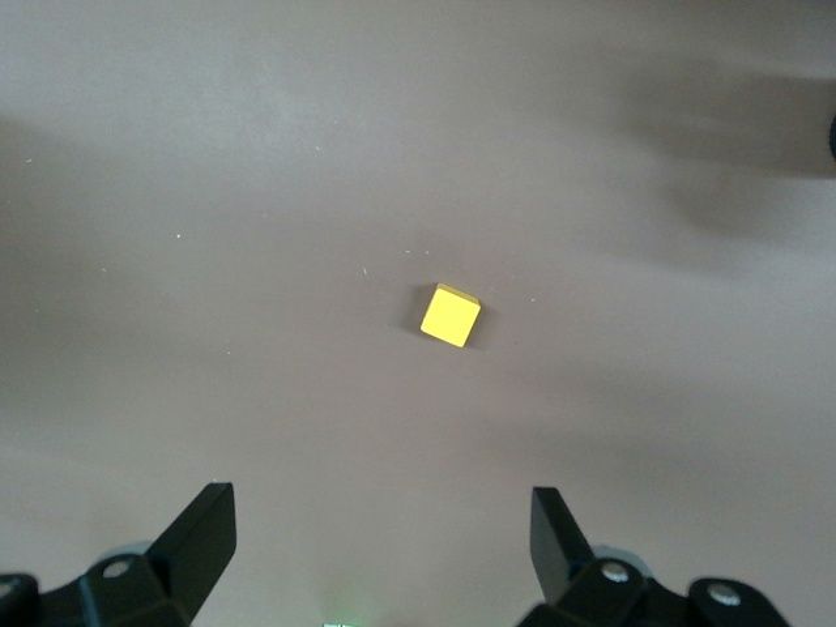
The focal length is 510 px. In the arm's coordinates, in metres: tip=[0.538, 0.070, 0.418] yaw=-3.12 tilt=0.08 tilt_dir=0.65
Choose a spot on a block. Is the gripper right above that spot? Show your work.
Block: pixel (448, 316)
Going straight down, the gripper lands at: (431, 311)
Gap right in the picture ~ 0.019 m
Gap up in the picture ~ -0.006 m
Picture right, in the arm's axes = (cos(yaw), sin(yaw)) = (cos(-3.12), sin(-3.12)) = (-1.000, -0.022)
Picture up, in the arm's axes = (-sin(yaw), cos(yaw)) = (0.022, -1.000)
Move = gap right * picture right + gap up * picture up = 0.019 * (-1.000, -0.022) + (-0.006) * (0.022, -1.000) = (-0.019, 0.006) m
Goal = tip + move = (0.538, 0.070) + (-0.019, 0.006) = (0.519, 0.076) m
Distance to move = sqrt((-0.019)**2 + 0.006**2) = 0.01992 m
Lined up (within 0.02 m)? 0.01992 < 0.02, so yes
